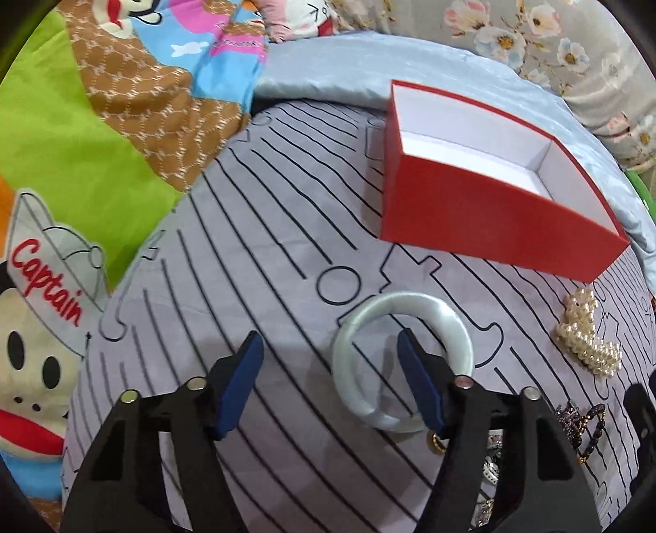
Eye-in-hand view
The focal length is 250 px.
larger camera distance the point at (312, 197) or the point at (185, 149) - The point at (185, 149)
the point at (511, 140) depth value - 22.3 cm
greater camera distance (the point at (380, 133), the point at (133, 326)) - The point at (380, 133)
